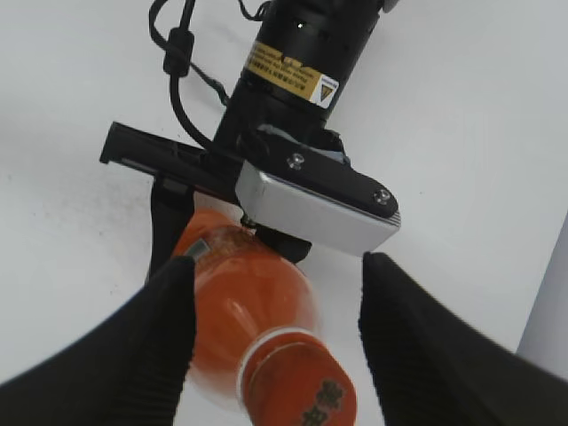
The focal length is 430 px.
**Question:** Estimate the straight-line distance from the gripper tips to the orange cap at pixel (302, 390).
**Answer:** 1.0 inches

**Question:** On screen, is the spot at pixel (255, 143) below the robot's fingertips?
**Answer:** no

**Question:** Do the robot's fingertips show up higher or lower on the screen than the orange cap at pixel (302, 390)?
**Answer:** higher

